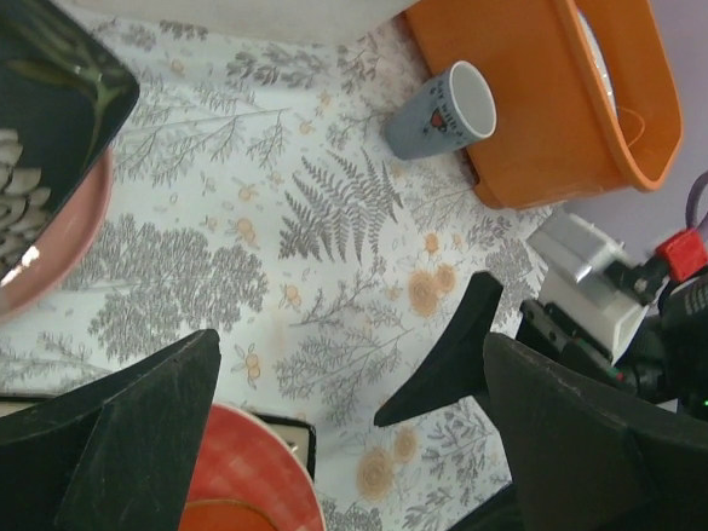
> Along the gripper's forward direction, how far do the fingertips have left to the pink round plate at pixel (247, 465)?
0.016 m.
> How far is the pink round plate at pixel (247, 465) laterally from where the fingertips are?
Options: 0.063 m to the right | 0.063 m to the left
0.063 m to the left
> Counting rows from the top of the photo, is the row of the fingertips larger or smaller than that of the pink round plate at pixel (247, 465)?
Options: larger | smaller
smaller
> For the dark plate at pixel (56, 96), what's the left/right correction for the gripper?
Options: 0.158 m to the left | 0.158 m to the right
0.158 m to the left
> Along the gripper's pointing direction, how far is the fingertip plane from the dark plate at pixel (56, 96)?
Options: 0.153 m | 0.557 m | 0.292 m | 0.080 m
0.153 m
